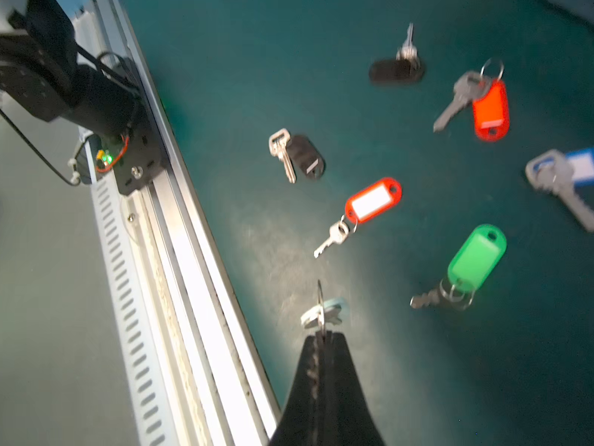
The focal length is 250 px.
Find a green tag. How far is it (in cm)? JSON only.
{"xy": [479, 254], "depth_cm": 17.6}
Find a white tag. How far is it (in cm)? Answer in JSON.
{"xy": [377, 198], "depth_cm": 20.7}
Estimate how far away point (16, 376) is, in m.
0.290
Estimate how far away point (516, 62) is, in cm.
20.2
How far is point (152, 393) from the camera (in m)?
0.230
